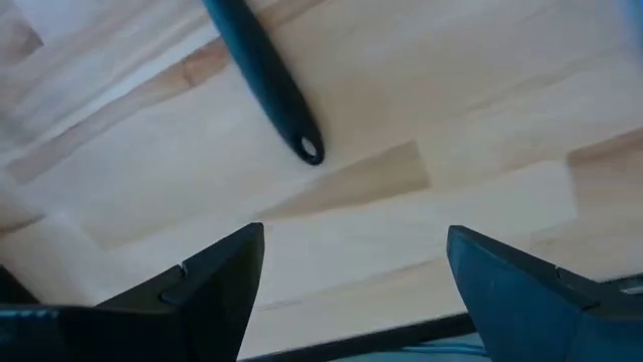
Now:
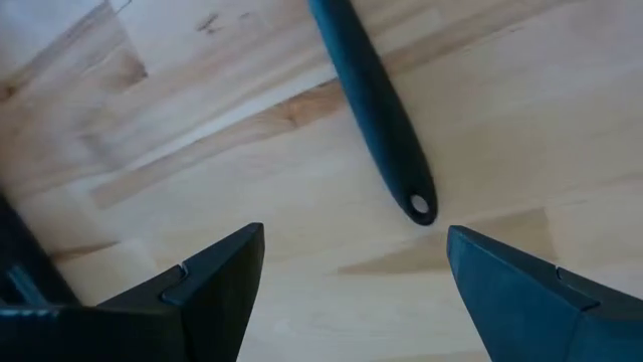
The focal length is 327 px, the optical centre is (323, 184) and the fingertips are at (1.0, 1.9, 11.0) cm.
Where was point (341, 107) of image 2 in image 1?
[229, 63]
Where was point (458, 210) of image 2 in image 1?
[344, 150]
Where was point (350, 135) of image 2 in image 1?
[240, 89]
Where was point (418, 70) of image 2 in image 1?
[292, 22]
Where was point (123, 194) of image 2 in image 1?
[41, 168]
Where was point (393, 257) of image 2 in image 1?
[297, 198]
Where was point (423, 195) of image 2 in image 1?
[311, 140]
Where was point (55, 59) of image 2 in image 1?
out of view
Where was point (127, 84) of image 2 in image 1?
[23, 54]
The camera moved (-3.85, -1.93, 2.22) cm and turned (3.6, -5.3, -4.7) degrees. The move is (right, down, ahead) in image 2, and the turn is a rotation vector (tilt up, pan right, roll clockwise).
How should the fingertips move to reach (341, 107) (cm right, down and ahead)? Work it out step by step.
In image 1: (229, 63)
Lens distortion: small
Corrected for the turn = (229, 63) rotated by (-3.6, 5.3, 4.7) degrees = (271, 82)
Parallax in x = 271 - 341 = -70 px
Pixels from centre = 271 - 323 = -52 px
Depth = (focal length * move right - pixels from centre * move ahead) / parallax = (327 * (-3.85) - (-52) * 2.22) / (-70) = (-1258.95 - (-115.44)) / (-70) = -1143.51 / (-70) = 16.3 cm
Right of the camera = (x - centre x) * depth / focal length = (341 - 323) * 16.3 / 327 = 0.9 cm
Down from the camera = (y - centre y) * depth / focal length = (107 - 184) * 16.3 / 327 = -3.8 cm
Offset = (right, down, depth) - fingertips = (0.9, -3.8, 16.3) - (1.0, 1.9, 11.0) = (-0.1, -5.7, 5.3) cm
Is that point where the fingertips would close? no
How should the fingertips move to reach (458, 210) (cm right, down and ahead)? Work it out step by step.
In image 1: (344, 150)
Lens distortion: small
Corrected for the turn = (344, 150) rotated by (-3.6, 5.3, 4.7) degrees = (376, 173)
Parallax in x = 376 - 458 = -82 px
Pixels from centre = 376 - 323 = 53 px
Depth = (focal length * move right - pixels from centre * move ahead) / parallax = (327 * (-3.85) - 53 * 2.22) / (-82) = (-1258.95 - 117.66) / (-82) = -1376.61 / (-82) = 16.8 cm
Right of the camera = (x - centre x) * depth / focal length = (458 - 323) * 16.8 / 327 = 6.9 cm
Down from the camera = (y - centre y) * depth / focal length = (210 - 184) * 16.8 / 327 = 1.3 cm
Offset = (right, down, depth) - fingertips = (6.9, 1.3, 16.8) - (1.0, 1.9, 11.0) = (5.9, -0.6, 5.8) cm
Is that point where the fingertips would close? no
